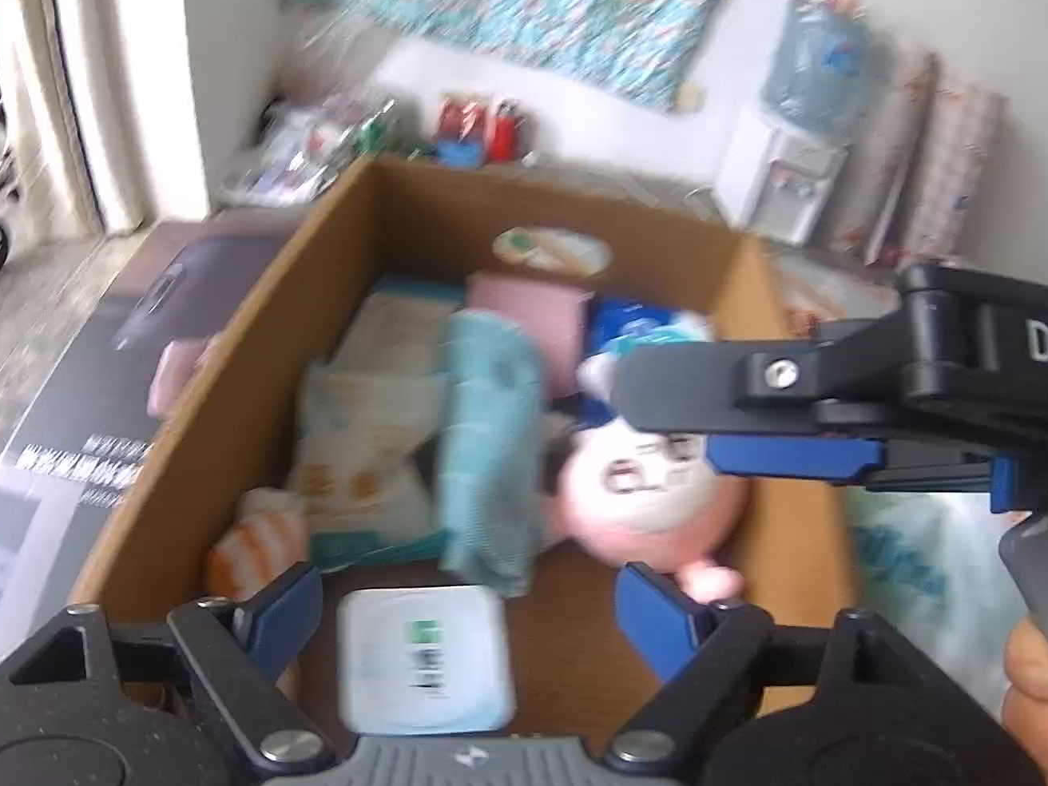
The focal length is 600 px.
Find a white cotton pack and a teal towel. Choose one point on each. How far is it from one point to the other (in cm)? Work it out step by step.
White cotton pack: pixel (359, 463), depth ≈ 30.0 cm
Teal towel: pixel (490, 454), depth ≈ 30.1 cm
Difference across the image ≈ 6.6 cm
Depth difference = 30.1 - 30.0 = 0.1 cm
Total distance = √(difference across the image² + depth difference²) = √(6.6² + 0.1²) = 6.6 cm
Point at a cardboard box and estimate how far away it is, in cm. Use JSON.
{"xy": [176, 439], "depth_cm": 21.7}
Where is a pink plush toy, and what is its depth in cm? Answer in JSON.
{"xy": [646, 494], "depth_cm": 27.8}
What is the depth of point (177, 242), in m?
0.58
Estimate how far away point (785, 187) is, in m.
1.44
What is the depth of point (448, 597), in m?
0.24
